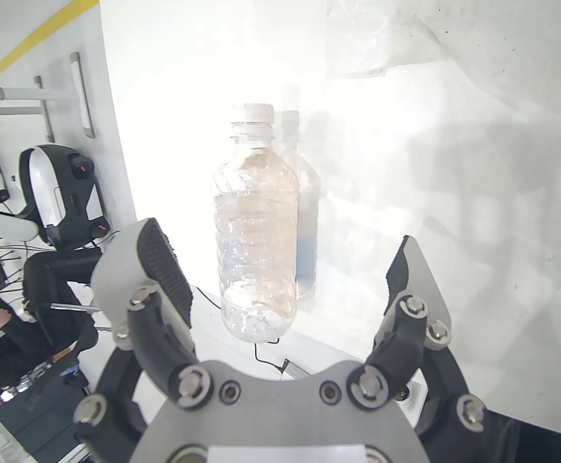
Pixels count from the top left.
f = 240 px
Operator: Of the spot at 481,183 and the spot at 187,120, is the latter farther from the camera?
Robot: yes
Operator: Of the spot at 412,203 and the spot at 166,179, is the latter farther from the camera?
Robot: yes
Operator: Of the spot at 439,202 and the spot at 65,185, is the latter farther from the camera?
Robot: yes
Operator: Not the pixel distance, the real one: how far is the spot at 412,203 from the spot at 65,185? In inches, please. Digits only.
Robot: 73.5
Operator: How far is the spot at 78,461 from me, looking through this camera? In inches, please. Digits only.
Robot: 111.7
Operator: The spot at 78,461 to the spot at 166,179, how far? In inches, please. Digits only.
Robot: 187.9
